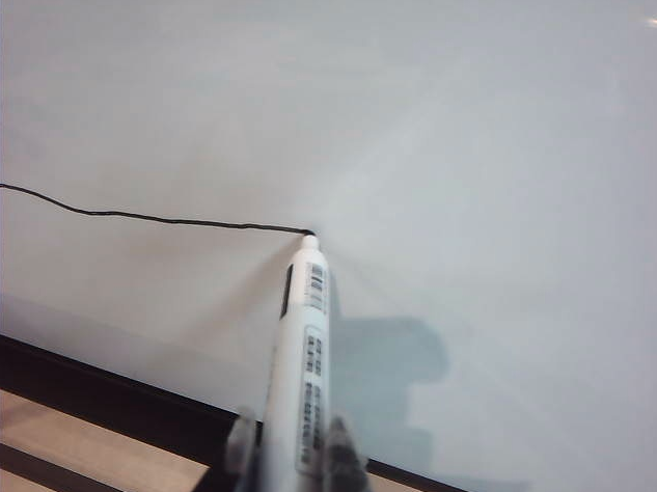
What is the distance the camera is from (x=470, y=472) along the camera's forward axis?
0.27m

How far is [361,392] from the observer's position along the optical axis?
0.856 ft

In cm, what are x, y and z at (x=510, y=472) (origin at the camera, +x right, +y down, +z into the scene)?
(9.8, 12.3, 25.6)

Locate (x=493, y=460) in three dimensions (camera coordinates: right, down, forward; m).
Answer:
(0.089, 0.115, 0.255)

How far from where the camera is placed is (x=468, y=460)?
0.26 metres

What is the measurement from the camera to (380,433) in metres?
0.28

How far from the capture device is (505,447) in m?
0.25

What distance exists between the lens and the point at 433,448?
0.881 feet

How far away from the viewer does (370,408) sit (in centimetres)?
26.6

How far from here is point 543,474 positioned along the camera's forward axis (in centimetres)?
24.7

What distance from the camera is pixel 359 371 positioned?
25.2 centimetres

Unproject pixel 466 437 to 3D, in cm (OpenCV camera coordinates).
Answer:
(7.4, 10.2, 25.2)
